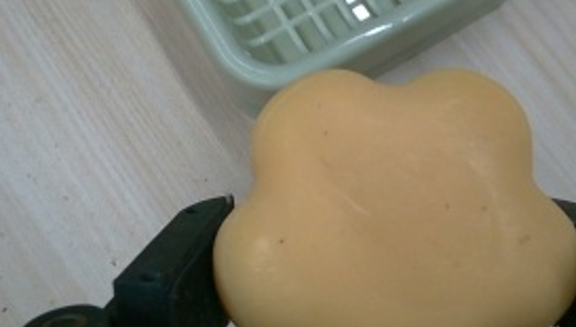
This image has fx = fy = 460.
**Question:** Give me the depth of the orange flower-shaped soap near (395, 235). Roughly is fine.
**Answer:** 68 mm

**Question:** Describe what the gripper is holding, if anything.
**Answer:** An orange, flower-shaped object, likely soap.

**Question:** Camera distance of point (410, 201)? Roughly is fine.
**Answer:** 69 mm

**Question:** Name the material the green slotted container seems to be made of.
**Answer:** Plastic.

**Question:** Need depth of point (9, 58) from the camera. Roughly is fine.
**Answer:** 179 mm

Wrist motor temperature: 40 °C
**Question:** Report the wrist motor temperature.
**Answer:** 40 °C

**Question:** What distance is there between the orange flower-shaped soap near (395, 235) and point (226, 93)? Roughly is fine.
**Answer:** 118 mm

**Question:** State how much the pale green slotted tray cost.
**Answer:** Can't tell from the photo.

